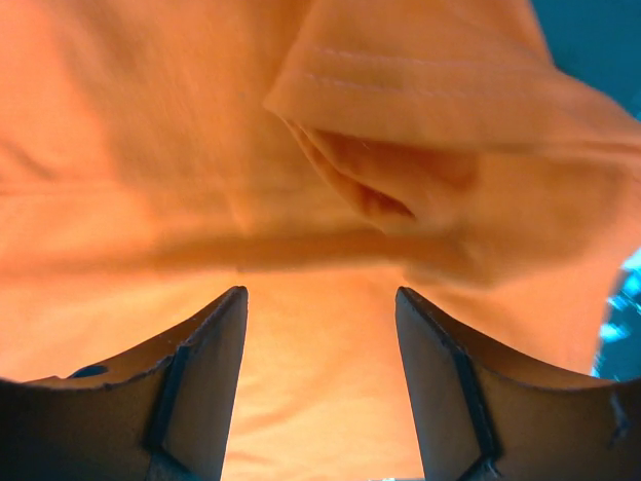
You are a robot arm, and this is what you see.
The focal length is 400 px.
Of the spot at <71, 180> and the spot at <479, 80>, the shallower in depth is the spot at <479, 80>.
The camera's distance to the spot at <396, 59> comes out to 11.4 cm.
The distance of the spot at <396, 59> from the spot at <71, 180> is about 11.6 cm.
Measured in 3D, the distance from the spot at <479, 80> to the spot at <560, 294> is 10.8 cm.
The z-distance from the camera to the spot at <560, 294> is 17.4 cm.
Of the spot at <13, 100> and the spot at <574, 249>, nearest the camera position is the spot at <13, 100>.
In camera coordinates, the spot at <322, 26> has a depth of 10.9 cm.
